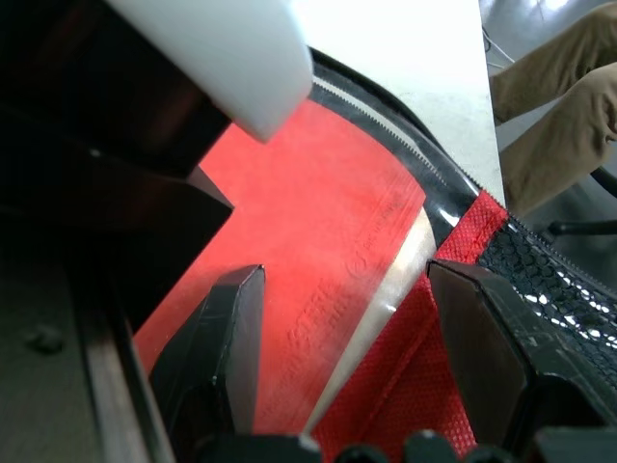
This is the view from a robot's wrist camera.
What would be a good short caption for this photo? Gripper over a red and black zippered pouch
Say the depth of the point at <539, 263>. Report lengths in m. 0.118
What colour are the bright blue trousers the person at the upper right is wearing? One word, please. Brown
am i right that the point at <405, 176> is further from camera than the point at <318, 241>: Yep
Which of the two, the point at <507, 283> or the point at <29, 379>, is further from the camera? point at <507, 283>
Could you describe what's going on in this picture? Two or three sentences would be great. Dark gripper fingers reach in over a pouch-like item with a red panel, red woven fabric, black mesh and a zipper along its edge. It lies by a pale surface, with dark and white machine parts filling the left and top of the view. At the upper right, part of a person in brown trousers can be seen.
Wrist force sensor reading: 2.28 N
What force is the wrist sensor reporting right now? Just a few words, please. 2.28 N
